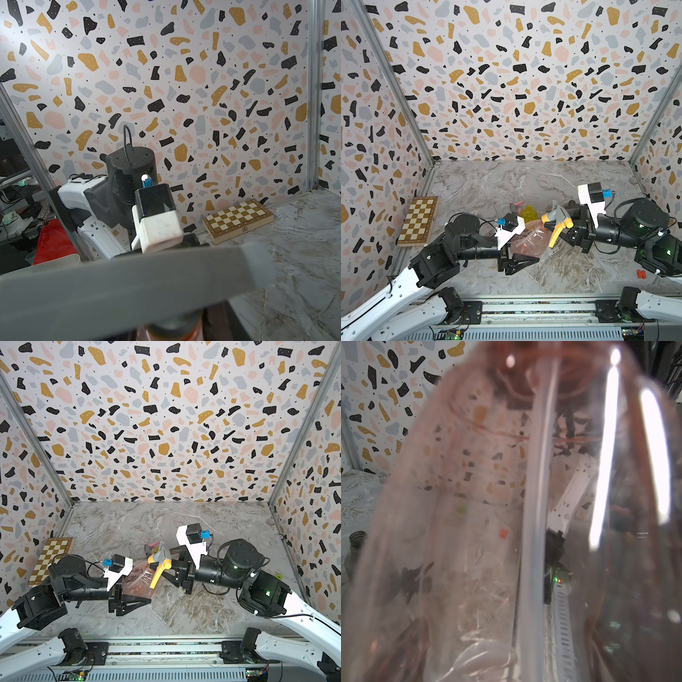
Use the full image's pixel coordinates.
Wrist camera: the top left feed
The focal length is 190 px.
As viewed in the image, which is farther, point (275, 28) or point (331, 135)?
point (331, 135)

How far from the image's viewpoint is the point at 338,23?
58.9 centimetres

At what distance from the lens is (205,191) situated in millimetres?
803

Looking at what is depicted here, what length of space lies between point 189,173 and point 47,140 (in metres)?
0.517

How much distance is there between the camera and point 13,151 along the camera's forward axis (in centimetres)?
71.0

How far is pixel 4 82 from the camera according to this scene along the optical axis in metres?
0.559

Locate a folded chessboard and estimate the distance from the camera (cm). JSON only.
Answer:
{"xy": [240, 220], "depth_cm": 72.7}

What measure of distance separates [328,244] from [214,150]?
1.476 ft

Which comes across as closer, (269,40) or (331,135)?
(269,40)

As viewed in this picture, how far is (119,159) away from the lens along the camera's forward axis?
0.248m

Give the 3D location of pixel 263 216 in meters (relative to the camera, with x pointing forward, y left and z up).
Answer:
(0.715, -0.346, -0.159)

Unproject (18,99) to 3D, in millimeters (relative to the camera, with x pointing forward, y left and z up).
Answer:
(580, 465, 202)

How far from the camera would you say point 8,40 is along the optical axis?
53.5 cm

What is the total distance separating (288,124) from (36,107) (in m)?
0.908

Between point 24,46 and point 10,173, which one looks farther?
point 10,173

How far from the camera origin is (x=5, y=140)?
691 millimetres

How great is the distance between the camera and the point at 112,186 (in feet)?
0.809

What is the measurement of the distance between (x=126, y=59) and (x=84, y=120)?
22.9 cm
